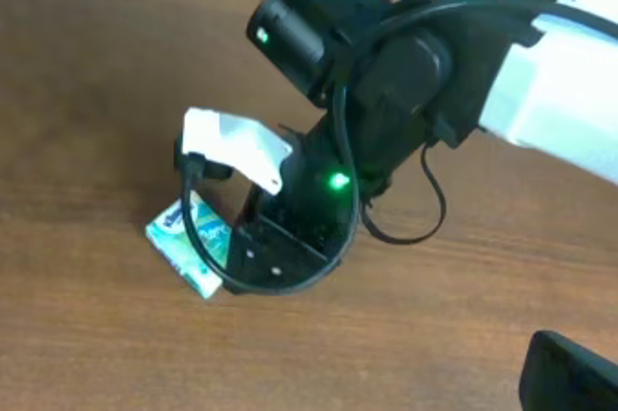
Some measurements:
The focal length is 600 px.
depth reading for the small teal packet:
48.2 centimeters
the small teal packet left/right of gripper:
left
